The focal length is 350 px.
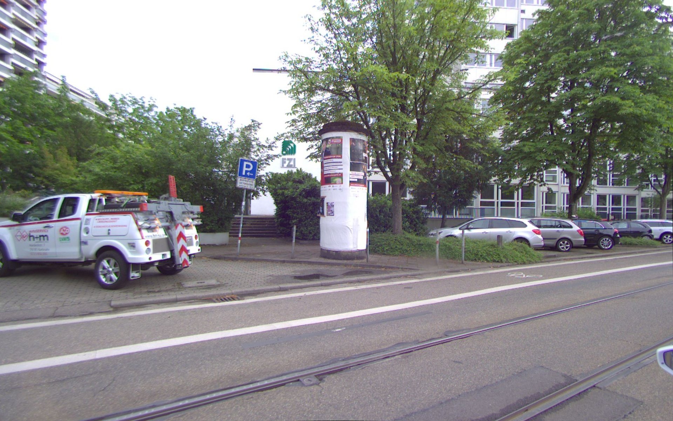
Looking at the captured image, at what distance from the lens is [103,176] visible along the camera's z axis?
12.1 metres

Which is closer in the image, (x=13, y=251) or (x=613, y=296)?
(x=613, y=296)

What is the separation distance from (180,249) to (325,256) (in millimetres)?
4537

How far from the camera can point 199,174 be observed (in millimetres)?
12532

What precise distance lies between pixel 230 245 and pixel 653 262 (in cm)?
1447

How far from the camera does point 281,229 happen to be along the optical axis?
17.2 metres

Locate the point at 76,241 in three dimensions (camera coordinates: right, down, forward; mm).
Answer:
(-5306, 557, 6985)

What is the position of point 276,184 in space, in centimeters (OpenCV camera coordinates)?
(-320, -139, 1751)

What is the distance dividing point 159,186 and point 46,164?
15915mm

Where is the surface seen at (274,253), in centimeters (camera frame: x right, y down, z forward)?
(-212, 128, 1129)

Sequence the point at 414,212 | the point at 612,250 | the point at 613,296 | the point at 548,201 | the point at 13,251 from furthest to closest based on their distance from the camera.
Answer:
the point at 548,201 > the point at 414,212 > the point at 612,250 > the point at 13,251 > the point at 613,296

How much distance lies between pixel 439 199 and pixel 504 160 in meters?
4.48

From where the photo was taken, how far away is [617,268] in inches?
390

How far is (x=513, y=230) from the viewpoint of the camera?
14.0 meters

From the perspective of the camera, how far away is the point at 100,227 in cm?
677

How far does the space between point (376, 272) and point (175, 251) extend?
4736 millimetres

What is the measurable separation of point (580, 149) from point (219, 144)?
68.0 ft

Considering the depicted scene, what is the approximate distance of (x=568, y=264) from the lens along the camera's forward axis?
10641 millimetres

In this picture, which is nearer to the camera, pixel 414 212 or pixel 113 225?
pixel 113 225

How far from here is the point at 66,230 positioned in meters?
6.97

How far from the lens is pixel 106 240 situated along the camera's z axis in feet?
21.9

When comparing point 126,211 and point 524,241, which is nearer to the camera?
point 126,211

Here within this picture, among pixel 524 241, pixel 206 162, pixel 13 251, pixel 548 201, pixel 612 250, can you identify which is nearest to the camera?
pixel 13 251
